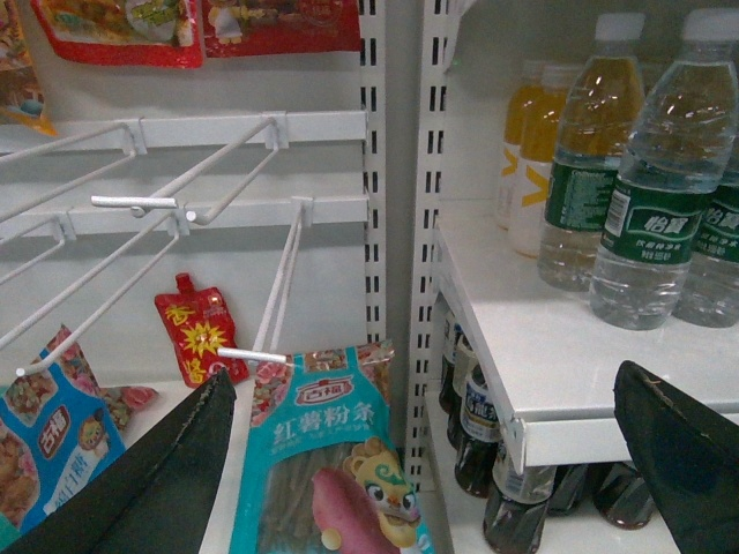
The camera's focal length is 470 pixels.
Estimate the real-world distance between the teal snack bag at (328, 473) and the spot at pixel (326, 122). Use centimeters. Number only. Answer: 37.4
The teal snack bag at (328, 473) farther than the spot at pixel (71, 369) by, in centimeters? Number only. Answer: 6.4
Where along the depth axis is the spot at pixel (458, 161), counting from the camera, in centimeters? Number only. Answer: 56.8
For this image, determine the depth of the spot at pixel (308, 148). Use centimeters. Number only. Answer: 53.9
Is it the spot at pixel (326, 122) or the spot at pixel (418, 347) that's closer to the camera? Answer: spot at pixel (326, 122)
Could you estimate how far the spot at pixel (344, 494) is from the camera, in centimeters? Number only. Answer: 46.4
From where this photo was taken, how far away is the spot at pixel (364, 236), in centimeters? Number only. Answer: 61.6
